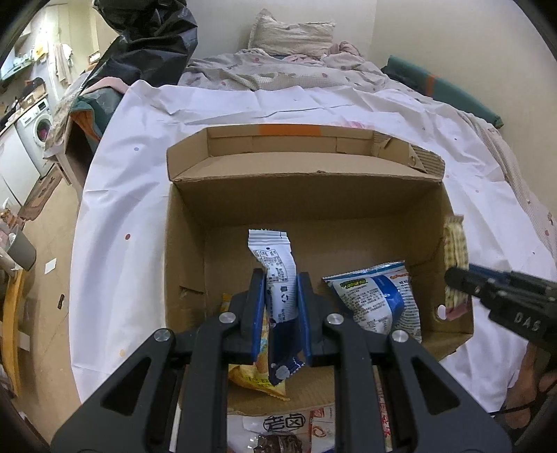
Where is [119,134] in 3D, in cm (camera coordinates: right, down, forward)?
(-31.1, -17.2, 30.1)

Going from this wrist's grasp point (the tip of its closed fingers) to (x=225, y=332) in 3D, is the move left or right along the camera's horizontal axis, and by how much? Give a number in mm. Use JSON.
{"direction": "left", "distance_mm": 19}

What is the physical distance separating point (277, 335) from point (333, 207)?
0.167 meters

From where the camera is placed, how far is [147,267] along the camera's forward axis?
0.250 metres

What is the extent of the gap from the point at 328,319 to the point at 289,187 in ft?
0.431

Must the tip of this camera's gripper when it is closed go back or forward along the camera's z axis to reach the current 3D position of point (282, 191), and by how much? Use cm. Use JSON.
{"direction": "forward", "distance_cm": 6.1}

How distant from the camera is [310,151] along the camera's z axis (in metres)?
0.335

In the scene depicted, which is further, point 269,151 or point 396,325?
point 269,151

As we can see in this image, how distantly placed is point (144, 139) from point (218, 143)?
6.97 inches

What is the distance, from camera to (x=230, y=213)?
22.2cm

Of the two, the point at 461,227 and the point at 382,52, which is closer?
the point at 461,227

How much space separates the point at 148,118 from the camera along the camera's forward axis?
36.9 centimetres

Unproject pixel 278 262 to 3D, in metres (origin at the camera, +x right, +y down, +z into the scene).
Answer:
(-0.001, 0.021, 0.114)

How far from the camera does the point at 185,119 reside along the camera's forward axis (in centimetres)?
42.7

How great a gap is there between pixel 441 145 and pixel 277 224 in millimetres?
643

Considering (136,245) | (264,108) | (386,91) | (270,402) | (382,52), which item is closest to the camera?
(270,402)

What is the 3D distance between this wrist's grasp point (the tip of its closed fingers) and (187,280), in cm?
9.2

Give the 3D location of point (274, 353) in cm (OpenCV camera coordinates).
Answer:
(-0.3, 6.8, 9.8)

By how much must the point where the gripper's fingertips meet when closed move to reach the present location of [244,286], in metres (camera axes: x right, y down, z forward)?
(-0.039, 0.035, 0.100)

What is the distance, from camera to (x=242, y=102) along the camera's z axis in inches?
22.80

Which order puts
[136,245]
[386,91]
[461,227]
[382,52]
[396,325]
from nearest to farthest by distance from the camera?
1. [461,227]
2. [396,325]
3. [136,245]
4. [386,91]
5. [382,52]

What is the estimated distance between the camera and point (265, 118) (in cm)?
50.6

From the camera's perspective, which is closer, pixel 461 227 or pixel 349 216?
pixel 461 227

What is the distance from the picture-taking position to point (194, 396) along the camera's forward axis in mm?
39

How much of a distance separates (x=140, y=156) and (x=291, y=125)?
282 millimetres

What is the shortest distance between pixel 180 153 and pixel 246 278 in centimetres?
15.1

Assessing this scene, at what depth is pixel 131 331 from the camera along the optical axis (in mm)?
197
